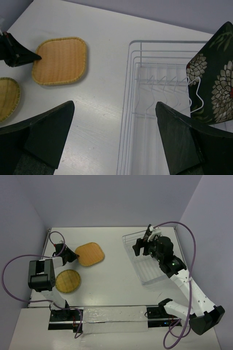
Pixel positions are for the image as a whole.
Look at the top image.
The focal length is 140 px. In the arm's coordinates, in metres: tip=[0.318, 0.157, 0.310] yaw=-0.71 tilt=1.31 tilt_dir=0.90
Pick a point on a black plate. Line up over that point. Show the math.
Black plate: pixel (215, 91)
Where the gripper would land: (132, 135)
Offset right in the picture: about 0.199 m
Offset up in the picture: about 0.081 m
Picture right, in the arm's axes = (cos(yaw), sin(yaw)) = (cos(-0.71), sin(-0.71)) = (0.758, -0.652)
Picture up, in the arm's axes = (-sin(yaw), cos(yaw)) = (0.652, 0.758)
Move = offset right * picture right + offset up * picture up = 0.199 * (0.758, -0.652) + 0.081 * (0.652, 0.758) = (0.204, -0.068) m
Target = tip + move = (0.318, 0.157) + (0.204, -0.068) = (0.522, 0.089) m
Distance to move = sqrt(0.204^2 + (-0.068)^2) = 0.215 m
Lined up before the move (within 0.02 m)? 0.215 >= 0.02, so no
